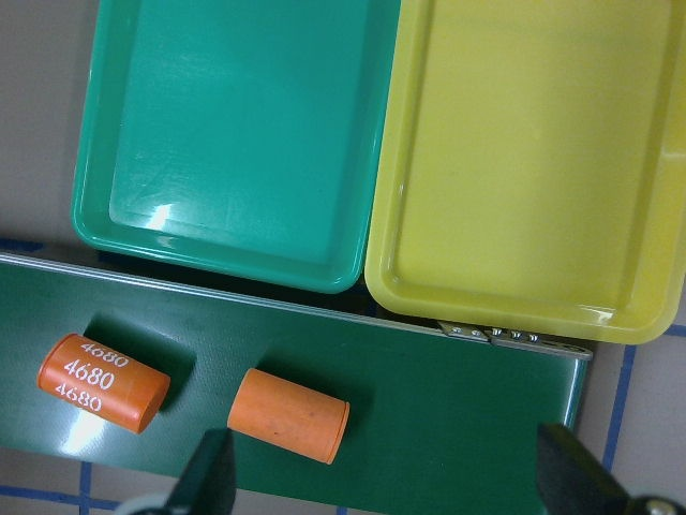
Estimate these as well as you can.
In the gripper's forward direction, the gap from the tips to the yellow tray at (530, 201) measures 0.28 m.
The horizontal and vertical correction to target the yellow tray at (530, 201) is 0.15 m right and 0.08 m up.
